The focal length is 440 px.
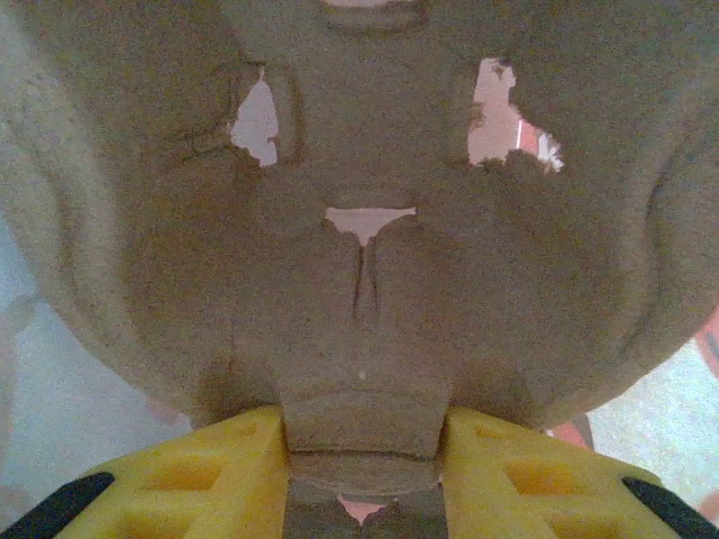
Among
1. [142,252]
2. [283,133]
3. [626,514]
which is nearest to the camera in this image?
[626,514]

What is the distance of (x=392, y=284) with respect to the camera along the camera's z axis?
0.093 meters

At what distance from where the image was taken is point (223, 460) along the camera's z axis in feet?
0.226

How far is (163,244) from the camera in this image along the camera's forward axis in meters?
0.085

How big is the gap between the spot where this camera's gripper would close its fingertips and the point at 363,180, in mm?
60

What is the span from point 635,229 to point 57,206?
9.1 centimetres

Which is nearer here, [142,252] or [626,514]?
[626,514]

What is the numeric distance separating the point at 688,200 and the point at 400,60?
0.062m

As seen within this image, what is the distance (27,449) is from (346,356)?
194 mm

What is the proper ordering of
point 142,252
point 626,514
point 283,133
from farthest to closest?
1. point 283,133
2. point 142,252
3. point 626,514

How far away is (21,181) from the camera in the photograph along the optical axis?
6.5 centimetres

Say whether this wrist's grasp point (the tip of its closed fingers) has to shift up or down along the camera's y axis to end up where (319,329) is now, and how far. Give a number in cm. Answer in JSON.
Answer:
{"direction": "up", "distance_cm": 2.2}

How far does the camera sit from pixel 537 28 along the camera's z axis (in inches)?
3.18

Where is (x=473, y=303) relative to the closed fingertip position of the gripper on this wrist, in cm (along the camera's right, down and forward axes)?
(2.3, -2.7, 0.0)

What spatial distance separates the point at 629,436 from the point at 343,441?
0.569ft

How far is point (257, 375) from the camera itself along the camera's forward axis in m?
0.090

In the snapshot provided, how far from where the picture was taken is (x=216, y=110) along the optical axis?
90 millimetres

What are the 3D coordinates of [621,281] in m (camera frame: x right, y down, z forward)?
(0.044, 0.002, 0.072)

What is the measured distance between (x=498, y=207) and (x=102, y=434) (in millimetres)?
193

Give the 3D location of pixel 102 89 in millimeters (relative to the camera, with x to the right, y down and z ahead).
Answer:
(-39, -27, 66)

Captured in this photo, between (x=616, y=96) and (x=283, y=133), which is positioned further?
(x=283, y=133)

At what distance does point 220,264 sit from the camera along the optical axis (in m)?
0.097

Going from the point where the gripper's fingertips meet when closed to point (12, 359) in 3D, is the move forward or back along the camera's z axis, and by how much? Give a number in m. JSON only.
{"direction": "forward", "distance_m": 0.090}

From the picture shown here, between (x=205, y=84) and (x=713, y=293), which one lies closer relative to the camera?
(x=713, y=293)

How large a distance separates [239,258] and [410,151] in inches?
1.95

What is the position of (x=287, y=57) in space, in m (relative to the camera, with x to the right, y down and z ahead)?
(-0.016, -0.046, 0.094)

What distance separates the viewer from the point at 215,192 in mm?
94
